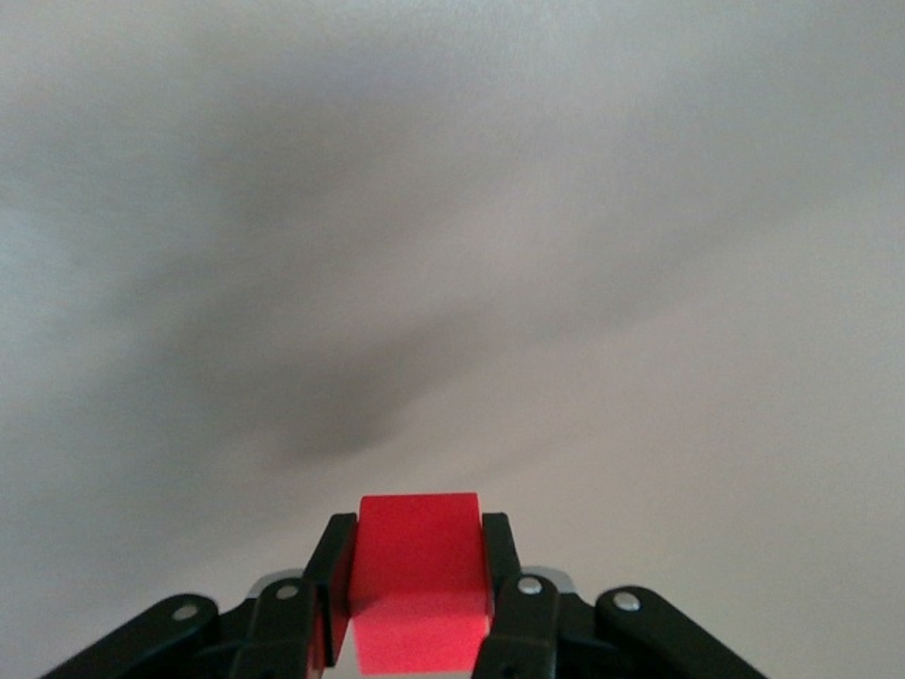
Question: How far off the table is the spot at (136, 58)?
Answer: Around 0.0 inches.

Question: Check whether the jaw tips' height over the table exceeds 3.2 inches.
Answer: Yes.

